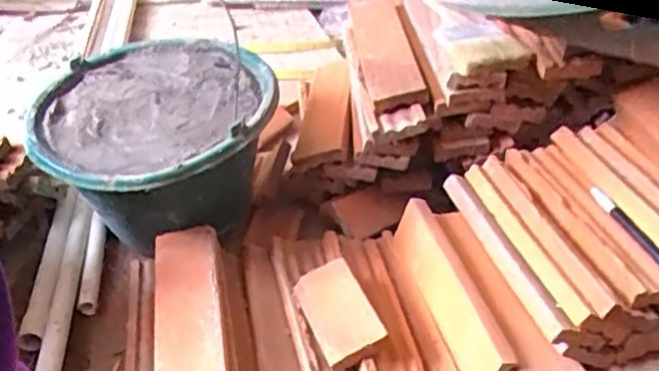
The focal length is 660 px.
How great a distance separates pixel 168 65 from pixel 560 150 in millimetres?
452

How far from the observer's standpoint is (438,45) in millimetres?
696

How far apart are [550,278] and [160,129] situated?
414 millimetres

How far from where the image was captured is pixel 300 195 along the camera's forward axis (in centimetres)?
79.4

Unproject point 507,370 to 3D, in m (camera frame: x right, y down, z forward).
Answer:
(0.153, 0.159, 0.563)

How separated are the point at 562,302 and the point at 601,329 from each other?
38 mm

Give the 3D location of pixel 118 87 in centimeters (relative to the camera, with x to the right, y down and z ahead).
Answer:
(-23.9, -11.2, 74.3)

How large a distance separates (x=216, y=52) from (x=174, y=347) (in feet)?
1.148

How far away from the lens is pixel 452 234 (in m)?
0.695

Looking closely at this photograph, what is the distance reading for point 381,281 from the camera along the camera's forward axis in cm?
70.4

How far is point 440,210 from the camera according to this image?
0.740 meters

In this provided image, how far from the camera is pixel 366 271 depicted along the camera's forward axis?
70.1 centimetres

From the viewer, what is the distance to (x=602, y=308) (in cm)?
54.1

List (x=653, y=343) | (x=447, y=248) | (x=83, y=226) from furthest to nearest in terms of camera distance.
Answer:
(x=83, y=226), (x=447, y=248), (x=653, y=343)

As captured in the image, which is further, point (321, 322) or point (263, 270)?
point (263, 270)

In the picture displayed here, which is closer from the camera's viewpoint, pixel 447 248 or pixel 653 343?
pixel 653 343

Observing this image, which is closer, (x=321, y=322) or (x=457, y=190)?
(x=321, y=322)

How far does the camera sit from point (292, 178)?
799 mm

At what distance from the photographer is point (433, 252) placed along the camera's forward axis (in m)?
0.665

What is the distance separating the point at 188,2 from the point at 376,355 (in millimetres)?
976

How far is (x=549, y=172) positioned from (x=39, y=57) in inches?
36.44

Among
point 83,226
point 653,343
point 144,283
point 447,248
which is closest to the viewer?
point 653,343

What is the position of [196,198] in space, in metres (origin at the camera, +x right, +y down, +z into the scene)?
(-0.130, 0.013, 0.638)
